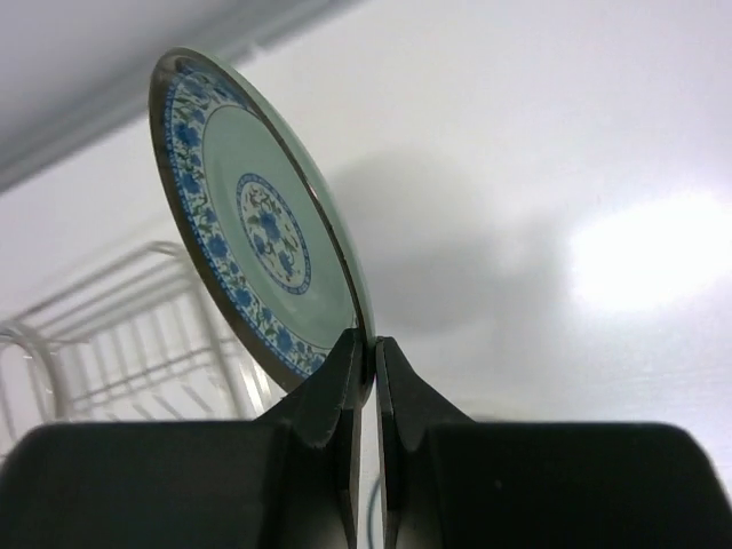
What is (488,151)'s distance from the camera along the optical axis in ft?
1.139

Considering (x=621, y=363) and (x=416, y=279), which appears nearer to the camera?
(x=621, y=363)

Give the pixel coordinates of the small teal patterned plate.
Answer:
[259, 268]

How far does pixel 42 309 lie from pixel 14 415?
145 millimetres

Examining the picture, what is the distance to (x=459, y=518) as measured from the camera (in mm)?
36

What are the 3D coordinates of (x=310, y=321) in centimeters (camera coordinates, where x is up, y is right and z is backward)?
(-1.8, -2.7, -19.2)

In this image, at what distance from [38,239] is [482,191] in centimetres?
51.7

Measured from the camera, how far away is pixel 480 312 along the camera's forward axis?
0.354 metres

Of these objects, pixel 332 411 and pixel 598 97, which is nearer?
pixel 332 411

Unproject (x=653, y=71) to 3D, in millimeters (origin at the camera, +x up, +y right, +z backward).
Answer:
(144, 193, -307)

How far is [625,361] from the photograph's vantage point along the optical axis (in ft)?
1.049

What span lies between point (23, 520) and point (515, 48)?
0.384 m

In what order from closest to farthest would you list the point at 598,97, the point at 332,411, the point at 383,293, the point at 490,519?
the point at 490,519, the point at 332,411, the point at 598,97, the point at 383,293

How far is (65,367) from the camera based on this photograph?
523mm

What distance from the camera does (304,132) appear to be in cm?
40.1

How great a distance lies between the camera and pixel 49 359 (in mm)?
530

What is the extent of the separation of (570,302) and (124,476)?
13.42 inches

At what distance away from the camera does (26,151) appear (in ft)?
1.739
